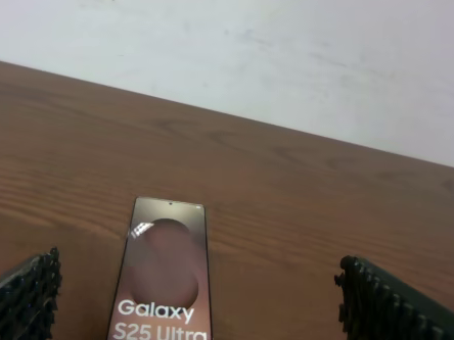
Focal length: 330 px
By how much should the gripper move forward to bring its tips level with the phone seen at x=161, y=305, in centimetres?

10.8 cm

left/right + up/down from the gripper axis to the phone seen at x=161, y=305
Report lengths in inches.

left: 1.4 in, down: 5.7 in

